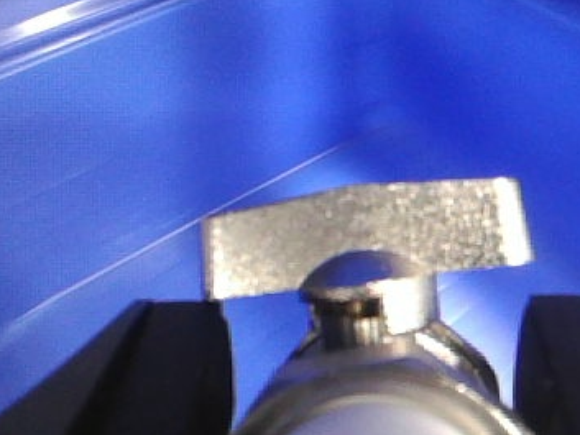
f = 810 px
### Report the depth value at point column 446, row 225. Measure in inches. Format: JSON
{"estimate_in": 4.6}

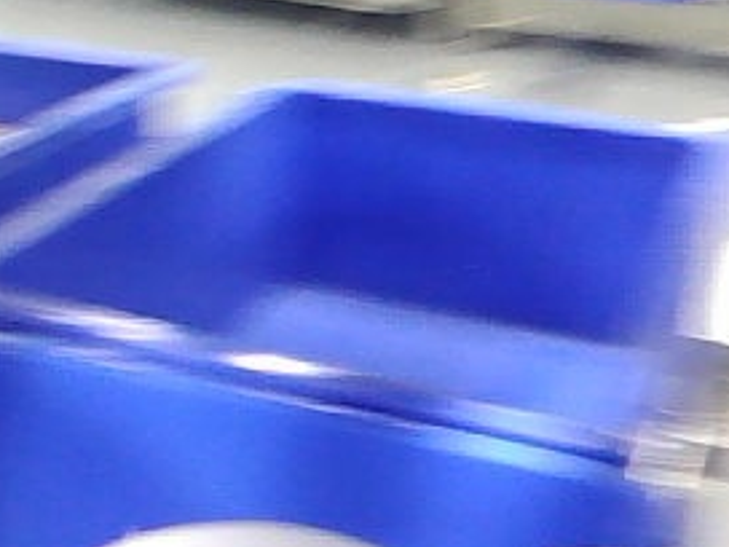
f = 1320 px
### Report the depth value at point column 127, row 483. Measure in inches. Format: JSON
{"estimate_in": 21.9}

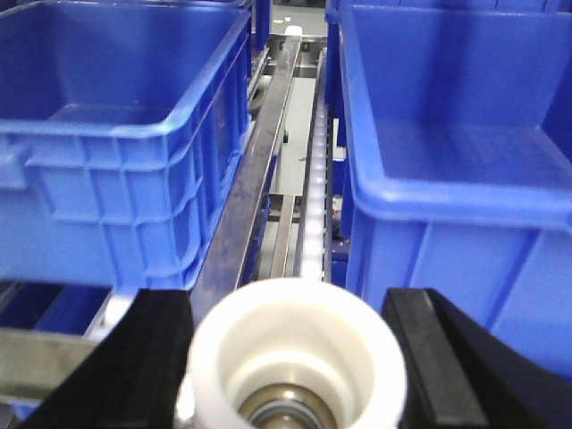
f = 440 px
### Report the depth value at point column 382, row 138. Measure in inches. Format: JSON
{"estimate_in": 25.7}

